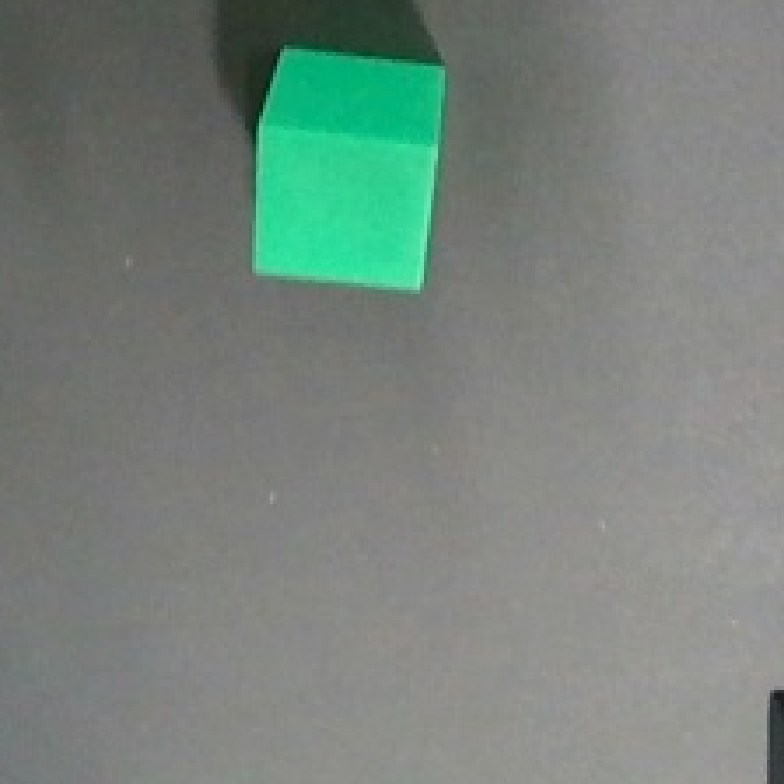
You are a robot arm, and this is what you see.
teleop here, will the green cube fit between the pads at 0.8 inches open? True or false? false
